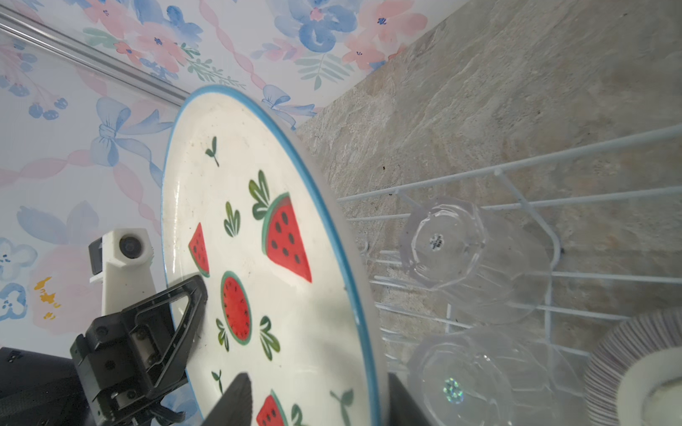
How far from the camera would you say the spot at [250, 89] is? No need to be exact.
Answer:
about 63 cm
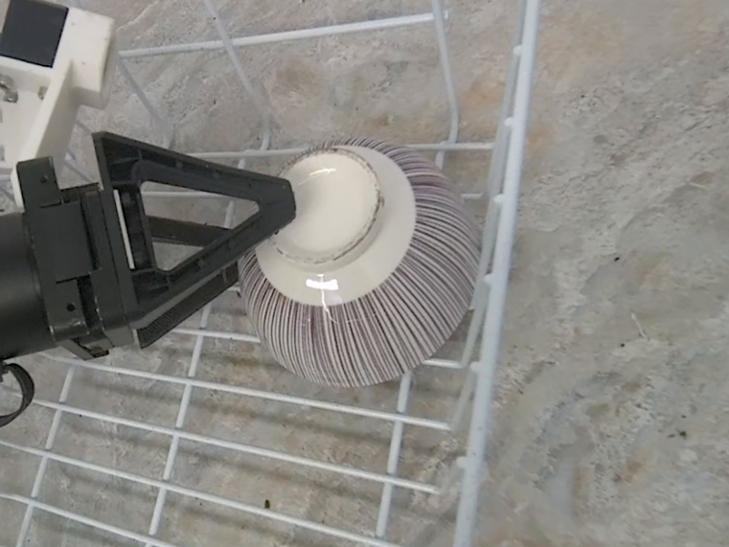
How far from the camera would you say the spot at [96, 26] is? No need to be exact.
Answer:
about 27 cm
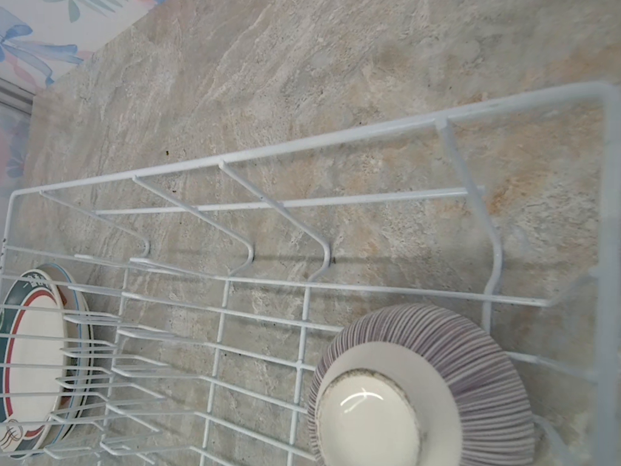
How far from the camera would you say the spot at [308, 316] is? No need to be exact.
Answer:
about 29 cm
